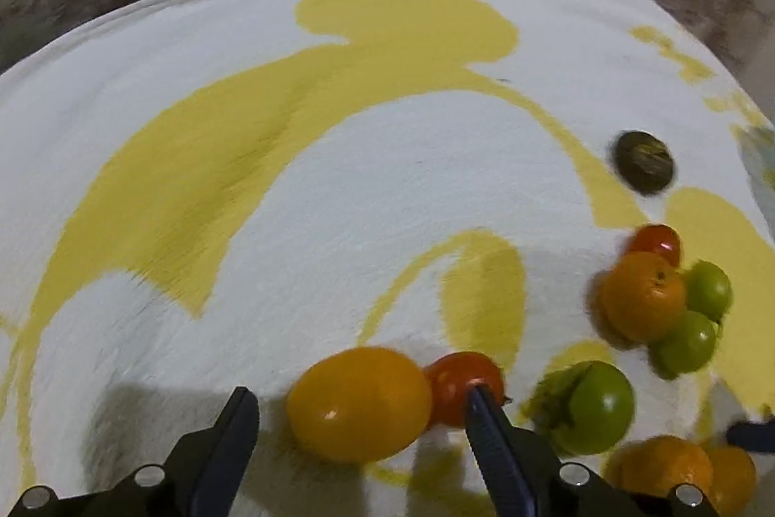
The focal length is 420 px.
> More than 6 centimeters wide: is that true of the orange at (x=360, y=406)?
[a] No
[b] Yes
a
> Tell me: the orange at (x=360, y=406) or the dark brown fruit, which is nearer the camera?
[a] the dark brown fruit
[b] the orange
b
